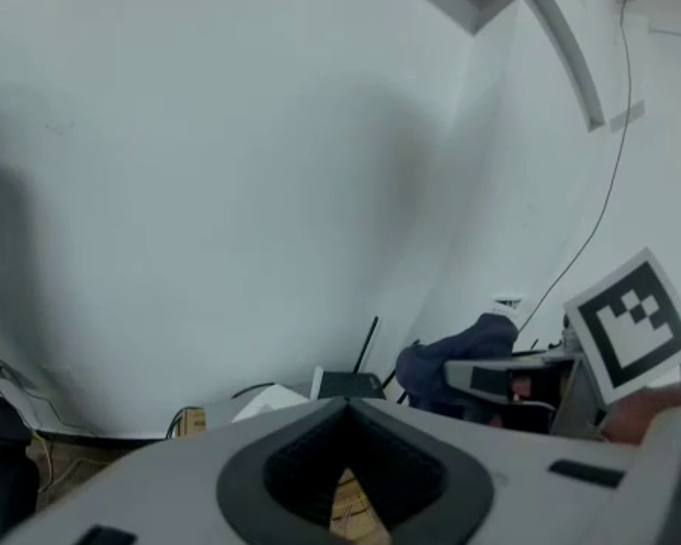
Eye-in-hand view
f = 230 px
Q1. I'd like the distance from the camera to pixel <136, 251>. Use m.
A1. About 0.320m from the camera.

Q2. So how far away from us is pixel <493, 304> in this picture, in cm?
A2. Somewhere near 67.0cm.

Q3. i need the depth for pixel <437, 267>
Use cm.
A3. It's roughly 52.9cm from the lens.

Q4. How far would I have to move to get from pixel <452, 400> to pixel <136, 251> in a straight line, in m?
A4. The distance is about 0.503m.

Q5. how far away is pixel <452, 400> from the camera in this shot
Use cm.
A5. 18.1cm or so.

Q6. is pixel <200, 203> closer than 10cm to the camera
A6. no

